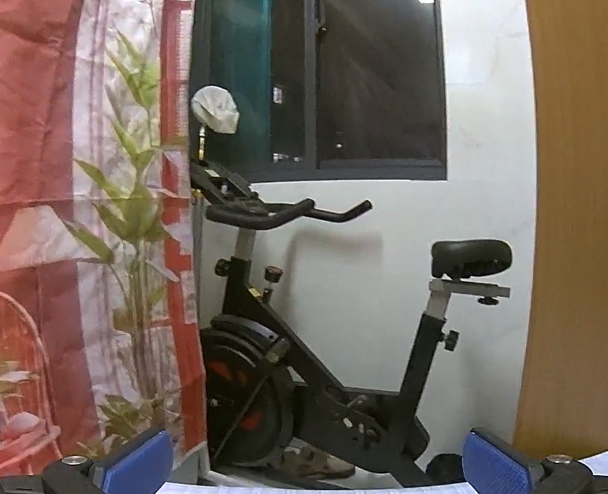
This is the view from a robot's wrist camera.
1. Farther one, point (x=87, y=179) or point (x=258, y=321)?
Point (x=258, y=321), by depth.
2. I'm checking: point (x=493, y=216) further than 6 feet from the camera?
Nope.
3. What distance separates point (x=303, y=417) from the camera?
Somewhere near 4.3 feet.
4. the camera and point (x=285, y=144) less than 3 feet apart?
Nope.
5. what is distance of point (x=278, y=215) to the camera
I'd estimate 3.4 feet.
